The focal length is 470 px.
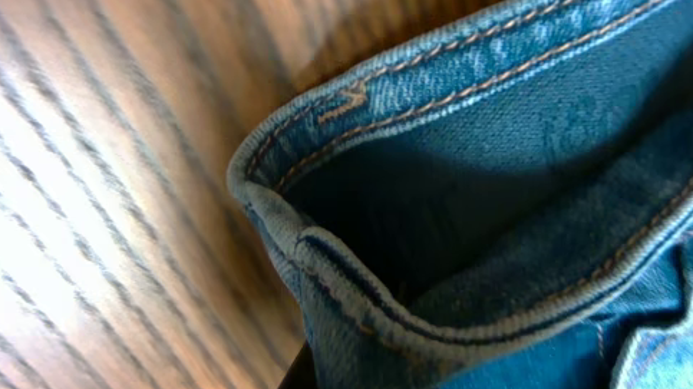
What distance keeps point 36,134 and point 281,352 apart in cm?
6.1

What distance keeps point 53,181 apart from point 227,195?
0.091ft

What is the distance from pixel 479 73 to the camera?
0.079 meters

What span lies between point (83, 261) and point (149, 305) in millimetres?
14

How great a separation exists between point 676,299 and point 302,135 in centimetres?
9.5

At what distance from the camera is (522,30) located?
3.01 inches

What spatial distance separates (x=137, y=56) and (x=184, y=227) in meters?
0.030

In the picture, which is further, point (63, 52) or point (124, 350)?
point (124, 350)

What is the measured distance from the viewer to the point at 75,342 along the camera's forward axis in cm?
9.0

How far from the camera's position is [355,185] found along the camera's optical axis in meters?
0.085

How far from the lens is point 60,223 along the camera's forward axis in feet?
0.265

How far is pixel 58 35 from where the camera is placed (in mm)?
69

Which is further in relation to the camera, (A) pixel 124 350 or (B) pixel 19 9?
(A) pixel 124 350

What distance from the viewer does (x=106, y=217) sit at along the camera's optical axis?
0.082 metres

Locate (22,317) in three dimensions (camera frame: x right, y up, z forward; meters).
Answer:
(-0.059, -0.022, 0.087)

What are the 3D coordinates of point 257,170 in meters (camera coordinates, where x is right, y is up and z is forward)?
(-0.015, 0.004, 0.080)

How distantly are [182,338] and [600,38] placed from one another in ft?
0.318

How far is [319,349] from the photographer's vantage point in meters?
0.072

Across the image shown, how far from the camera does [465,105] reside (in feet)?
0.267

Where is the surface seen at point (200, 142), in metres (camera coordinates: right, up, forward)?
(-0.025, 0.009, 0.079)
